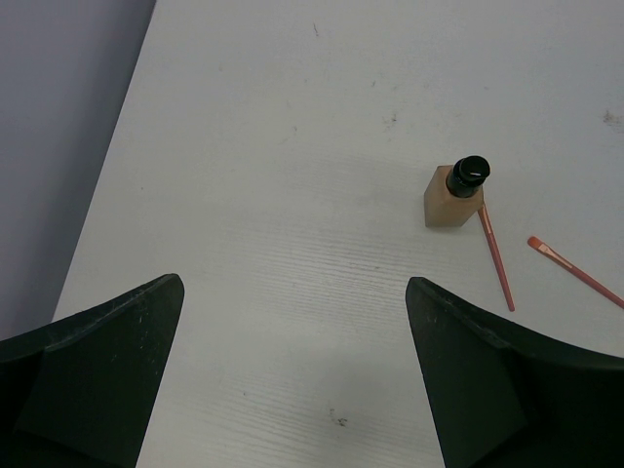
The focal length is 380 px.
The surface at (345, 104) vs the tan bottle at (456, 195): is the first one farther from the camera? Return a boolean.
true
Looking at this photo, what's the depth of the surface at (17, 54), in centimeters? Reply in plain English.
The depth of the surface at (17, 54) is 32.9 cm.
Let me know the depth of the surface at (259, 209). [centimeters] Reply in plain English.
In camera coordinates, the surface at (259, 209) has a depth of 35.9 cm.
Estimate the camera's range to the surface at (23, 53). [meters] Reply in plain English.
The surface at (23, 53) appears at a camera distance of 0.335 m.
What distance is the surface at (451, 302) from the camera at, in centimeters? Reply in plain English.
The camera is separated from the surface at (451, 302) by 11.1 cm.
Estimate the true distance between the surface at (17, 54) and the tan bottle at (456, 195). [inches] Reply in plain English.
As the crow flies, the surface at (17, 54) to the tan bottle at (456, 195) is 15.2 in.
